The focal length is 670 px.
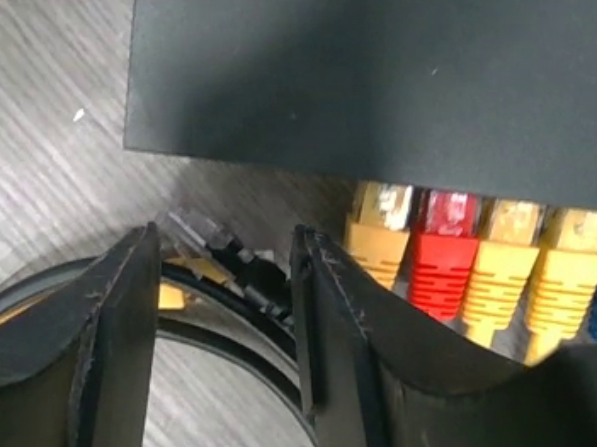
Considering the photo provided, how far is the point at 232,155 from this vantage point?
0.443 feet

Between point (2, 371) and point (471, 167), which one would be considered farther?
point (471, 167)

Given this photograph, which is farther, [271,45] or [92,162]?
[92,162]

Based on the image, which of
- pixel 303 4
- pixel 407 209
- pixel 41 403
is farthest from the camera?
pixel 407 209

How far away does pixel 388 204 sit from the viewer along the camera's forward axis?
147 millimetres

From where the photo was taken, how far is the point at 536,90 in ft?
0.431

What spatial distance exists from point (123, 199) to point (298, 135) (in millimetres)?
55

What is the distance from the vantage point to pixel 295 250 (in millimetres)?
146

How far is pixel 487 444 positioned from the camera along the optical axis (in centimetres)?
4.9

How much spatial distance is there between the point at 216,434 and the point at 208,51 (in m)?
0.108

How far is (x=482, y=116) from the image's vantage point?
0.133m

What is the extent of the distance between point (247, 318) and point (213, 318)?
0.049 ft

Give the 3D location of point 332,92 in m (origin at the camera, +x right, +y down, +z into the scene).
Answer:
(0.007, -0.026, 0.131)

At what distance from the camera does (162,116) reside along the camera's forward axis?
0.433 feet

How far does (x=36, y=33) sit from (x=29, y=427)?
11.7 centimetres

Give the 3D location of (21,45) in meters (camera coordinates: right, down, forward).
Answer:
(-0.066, -0.043, 0.151)

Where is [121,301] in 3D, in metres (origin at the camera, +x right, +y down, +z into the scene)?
(-0.027, 0.012, 0.101)

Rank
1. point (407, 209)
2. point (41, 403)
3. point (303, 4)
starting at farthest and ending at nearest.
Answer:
1. point (407, 209)
2. point (303, 4)
3. point (41, 403)

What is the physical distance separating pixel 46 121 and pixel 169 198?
0.116 feet

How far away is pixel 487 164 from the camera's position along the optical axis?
0.136m

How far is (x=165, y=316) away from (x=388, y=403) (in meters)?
0.118

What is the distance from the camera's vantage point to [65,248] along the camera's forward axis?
6.63 inches

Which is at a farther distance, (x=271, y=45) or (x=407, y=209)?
(x=407, y=209)
